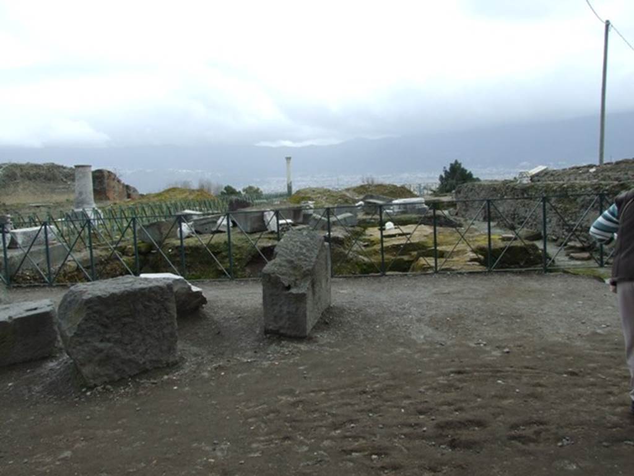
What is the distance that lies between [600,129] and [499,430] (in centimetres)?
2209

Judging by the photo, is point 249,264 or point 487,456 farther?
point 249,264

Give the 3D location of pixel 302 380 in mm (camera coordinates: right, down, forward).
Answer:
(-124, 1215, 5016)

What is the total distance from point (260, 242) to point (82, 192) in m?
11.0

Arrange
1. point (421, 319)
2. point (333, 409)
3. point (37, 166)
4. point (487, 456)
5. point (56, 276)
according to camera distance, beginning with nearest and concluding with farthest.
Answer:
point (487, 456), point (333, 409), point (421, 319), point (56, 276), point (37, 166)

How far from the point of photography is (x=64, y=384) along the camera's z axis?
17.6ft

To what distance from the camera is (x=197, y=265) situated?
11.2 metres

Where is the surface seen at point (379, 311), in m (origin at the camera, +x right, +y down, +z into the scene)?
(0.76, 0.89, 7.13)

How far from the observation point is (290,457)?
364cm

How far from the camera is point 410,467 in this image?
133 inches

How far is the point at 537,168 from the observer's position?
72.5ft

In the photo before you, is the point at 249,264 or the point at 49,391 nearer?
the point at 49,391

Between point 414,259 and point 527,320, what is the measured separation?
4080 mm

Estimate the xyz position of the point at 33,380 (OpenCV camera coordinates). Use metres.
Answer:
(-2.64, 1.33, 5.50)

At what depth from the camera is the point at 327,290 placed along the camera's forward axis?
7.07m

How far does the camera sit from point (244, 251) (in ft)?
36.3

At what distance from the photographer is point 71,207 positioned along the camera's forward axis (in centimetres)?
2509

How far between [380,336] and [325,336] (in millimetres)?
579

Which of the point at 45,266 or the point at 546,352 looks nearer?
the point at 546,352

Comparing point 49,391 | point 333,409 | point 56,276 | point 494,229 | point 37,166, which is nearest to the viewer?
point 333,409

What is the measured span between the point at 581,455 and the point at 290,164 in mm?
33882

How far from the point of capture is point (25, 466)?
151 inches

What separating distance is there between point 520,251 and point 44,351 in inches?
289
